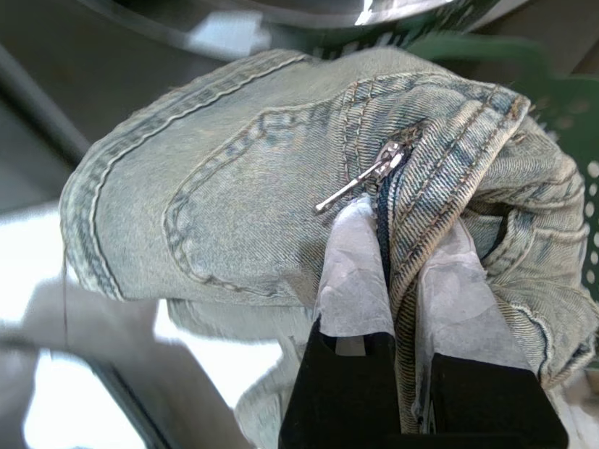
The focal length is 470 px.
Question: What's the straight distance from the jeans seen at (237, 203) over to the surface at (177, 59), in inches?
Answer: around 12.7 inches

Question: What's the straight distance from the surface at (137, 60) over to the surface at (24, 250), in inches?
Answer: around 16.2 inches

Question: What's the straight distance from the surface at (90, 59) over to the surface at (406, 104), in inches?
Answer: around 15.0 inches

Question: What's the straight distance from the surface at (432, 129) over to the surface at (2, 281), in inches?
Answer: around 28.9 inches

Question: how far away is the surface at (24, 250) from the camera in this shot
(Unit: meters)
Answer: around 0.711 meters

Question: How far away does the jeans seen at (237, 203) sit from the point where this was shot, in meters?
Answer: around 0.158 meters

